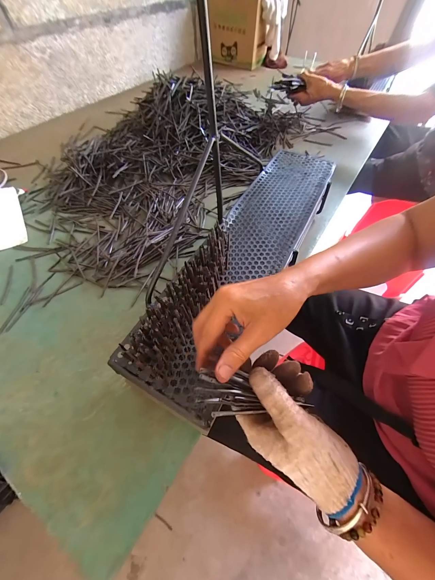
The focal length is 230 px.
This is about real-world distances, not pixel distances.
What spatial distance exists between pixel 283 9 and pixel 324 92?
1122 millimetres

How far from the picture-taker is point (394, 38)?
1602 mm

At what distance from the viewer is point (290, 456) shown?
19.7cm

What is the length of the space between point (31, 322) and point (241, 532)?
819 millimetres

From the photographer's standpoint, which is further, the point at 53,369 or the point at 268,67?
the point at 268,67

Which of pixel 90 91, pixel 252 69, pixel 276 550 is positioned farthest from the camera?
pixel 252 69

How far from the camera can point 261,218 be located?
44.0 cm

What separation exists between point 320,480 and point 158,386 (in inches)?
6.97

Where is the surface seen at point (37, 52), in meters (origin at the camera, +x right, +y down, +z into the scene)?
(-0.621, -0.820, 0.799)

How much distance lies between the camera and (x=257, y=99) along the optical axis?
1040 mm

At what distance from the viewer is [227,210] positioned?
0.589m

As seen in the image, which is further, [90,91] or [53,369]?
[90,91]

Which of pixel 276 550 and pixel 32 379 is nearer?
pixel 32 379

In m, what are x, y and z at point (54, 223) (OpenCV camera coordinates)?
(-0.397, -0.161, 0.561)

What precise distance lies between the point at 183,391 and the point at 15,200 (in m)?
0.663

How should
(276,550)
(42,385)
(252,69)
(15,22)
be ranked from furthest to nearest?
(252,69)
(15,22)
(276,550)
(42,385)

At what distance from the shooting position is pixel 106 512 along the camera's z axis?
27.0cm

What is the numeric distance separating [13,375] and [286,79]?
0.996m

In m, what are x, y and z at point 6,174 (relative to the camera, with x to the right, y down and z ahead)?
(-0.616, -0.338, 0.675)

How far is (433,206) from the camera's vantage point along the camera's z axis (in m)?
0.286

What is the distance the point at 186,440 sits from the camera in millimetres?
301

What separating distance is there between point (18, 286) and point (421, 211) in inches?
26.86

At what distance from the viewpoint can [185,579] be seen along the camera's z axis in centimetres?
63.6
